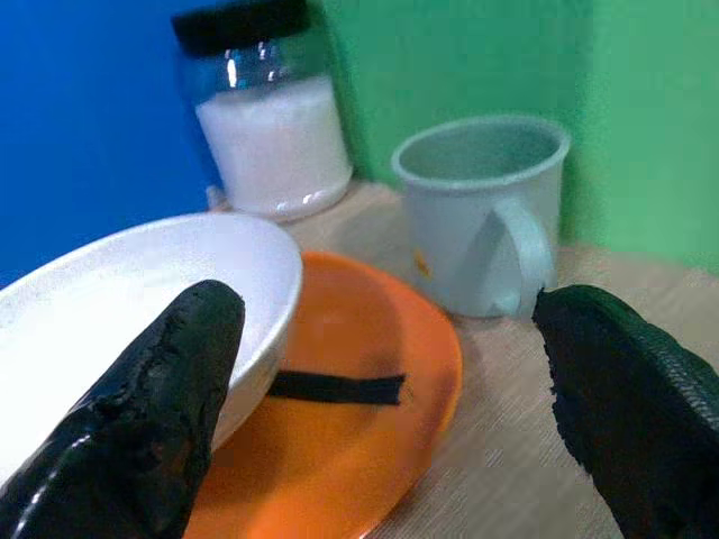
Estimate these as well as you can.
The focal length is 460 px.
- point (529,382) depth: 0.195 m
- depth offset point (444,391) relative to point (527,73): -0.057 m
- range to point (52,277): 0.224 m
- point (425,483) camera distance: 0.168 m
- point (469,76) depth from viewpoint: 0.273 m
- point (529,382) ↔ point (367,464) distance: 0.078 m
